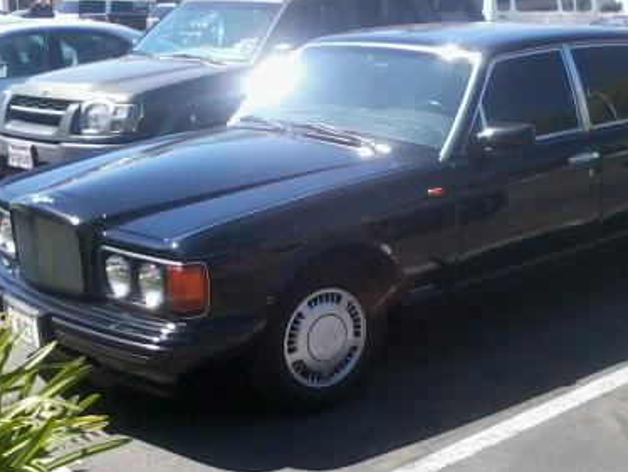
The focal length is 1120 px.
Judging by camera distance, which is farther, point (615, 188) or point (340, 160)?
point (615, 188)

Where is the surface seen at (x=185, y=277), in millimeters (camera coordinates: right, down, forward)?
(-498, 162, 4350)

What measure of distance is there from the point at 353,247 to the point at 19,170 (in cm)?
470

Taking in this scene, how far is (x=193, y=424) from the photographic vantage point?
15.9 feet

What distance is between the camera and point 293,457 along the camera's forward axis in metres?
4.47

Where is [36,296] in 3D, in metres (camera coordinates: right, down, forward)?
(-1.20, 0.26, 4.86)

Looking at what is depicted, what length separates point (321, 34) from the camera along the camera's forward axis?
9.26 m

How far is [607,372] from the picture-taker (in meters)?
5.31

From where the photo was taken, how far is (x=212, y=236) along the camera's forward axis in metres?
4.43

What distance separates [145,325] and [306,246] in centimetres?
74

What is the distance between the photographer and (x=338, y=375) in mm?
4878

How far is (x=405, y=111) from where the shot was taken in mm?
5565

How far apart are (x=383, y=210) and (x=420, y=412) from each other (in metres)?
0.90

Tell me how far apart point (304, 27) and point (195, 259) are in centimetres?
512

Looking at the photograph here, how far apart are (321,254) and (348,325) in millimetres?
371

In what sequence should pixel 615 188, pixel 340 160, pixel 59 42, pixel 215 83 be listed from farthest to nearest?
pixel 59 42 → pixel 215 83 → pixel 615 188 → pixel 340 160

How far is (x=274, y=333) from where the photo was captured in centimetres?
459

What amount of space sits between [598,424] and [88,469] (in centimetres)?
211

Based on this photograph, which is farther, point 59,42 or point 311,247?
point 59,42

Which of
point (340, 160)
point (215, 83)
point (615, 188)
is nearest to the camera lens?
point (340, 160)

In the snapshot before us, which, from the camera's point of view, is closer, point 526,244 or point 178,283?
point 178,283

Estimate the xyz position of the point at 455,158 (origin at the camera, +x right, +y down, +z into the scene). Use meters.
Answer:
(0.67, -0.37, 5.27)

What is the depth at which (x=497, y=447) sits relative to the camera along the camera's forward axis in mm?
4499
